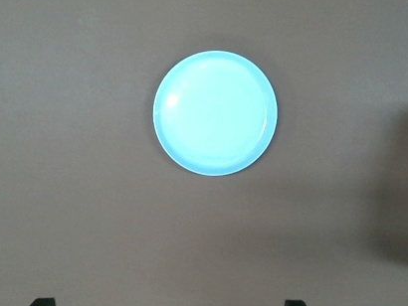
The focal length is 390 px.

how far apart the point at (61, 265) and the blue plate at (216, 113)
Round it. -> ~14 in
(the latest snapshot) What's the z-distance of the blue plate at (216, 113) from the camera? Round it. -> ~23 in
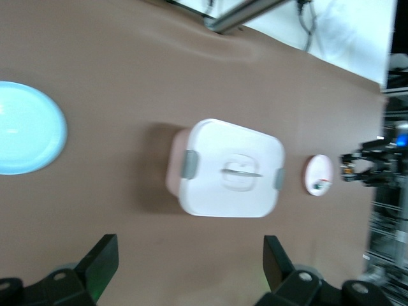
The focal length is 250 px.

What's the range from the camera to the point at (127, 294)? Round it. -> ~27 in
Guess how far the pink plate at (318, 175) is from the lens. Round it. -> ~43 in
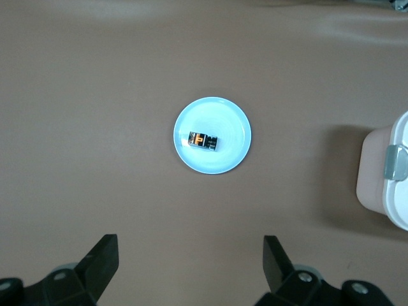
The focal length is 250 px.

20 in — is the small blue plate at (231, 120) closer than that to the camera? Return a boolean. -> false
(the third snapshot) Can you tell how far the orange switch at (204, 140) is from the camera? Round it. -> ~22 in
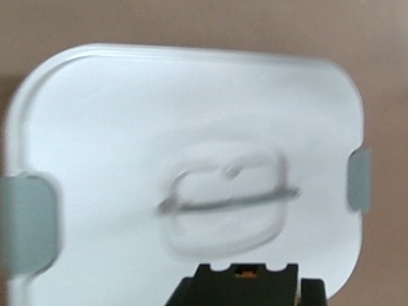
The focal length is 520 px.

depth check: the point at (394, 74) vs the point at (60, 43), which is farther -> the point at (394, 74)
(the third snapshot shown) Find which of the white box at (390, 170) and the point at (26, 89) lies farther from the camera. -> the point at (26, 89)
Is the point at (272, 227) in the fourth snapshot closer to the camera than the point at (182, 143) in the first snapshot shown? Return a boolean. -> true
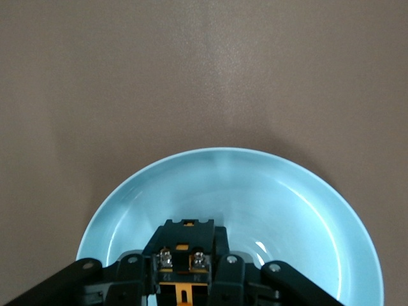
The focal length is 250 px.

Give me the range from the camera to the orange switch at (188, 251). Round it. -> ~5 in
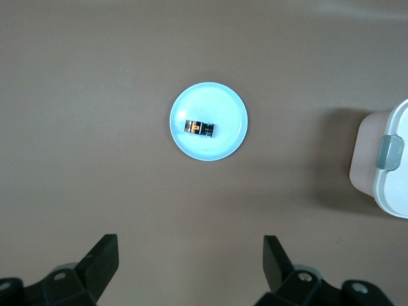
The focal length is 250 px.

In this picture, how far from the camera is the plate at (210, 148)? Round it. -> ~24 in
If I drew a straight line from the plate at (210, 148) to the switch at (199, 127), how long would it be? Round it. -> ~3 in
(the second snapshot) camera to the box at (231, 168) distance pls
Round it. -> ~25 in
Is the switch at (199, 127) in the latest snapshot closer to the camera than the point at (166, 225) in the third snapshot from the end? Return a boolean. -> false
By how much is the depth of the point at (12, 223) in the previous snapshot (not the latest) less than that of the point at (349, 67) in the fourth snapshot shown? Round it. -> 21 in
